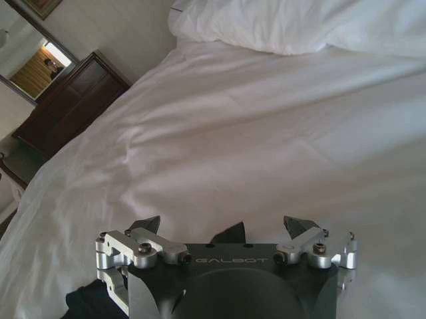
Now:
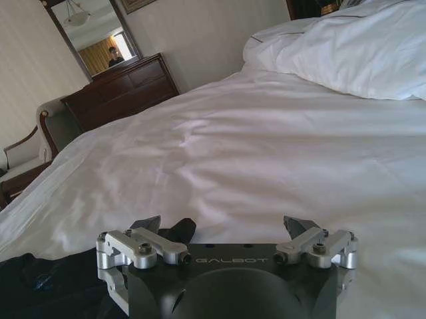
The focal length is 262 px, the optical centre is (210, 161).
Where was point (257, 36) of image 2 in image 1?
[176, 5]
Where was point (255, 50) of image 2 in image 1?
[177, 23]
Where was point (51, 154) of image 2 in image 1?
hidden
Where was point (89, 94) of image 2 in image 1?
[39, 119]
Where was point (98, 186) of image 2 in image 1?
[54, 235]
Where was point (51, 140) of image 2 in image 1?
[19, 179]
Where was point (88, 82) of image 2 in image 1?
[33, 107]
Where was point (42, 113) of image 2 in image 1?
out of view
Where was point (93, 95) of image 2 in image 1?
[43, 118]
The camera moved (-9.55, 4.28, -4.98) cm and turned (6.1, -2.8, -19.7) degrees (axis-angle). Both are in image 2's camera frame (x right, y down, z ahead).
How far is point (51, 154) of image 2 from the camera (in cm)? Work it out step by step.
Match in image 1: hidden, so can't triangulate
Depth ≈ 265.6 cm
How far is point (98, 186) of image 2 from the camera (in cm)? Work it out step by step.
Match in image 1: (54, 235)
Lens distortion: small
Without the rotation = (54, 235) rotated by (-6.1, 2.8, 19.7) degrees = (47, 207)
Parallax in x = 47 − 98 = -51 px
Pixels from centre = 47 − 210 = -163 px
Depth = (focal length × move right − pixels from centre × move ahead) ÷ parallax = (262 × (-9.55) − (-163) × (-4.98)) ÷ (-51) = (-2502.1 − 811.74) ÷ (-51) = -3313.84 ÷ (-51) = 65.0 cm
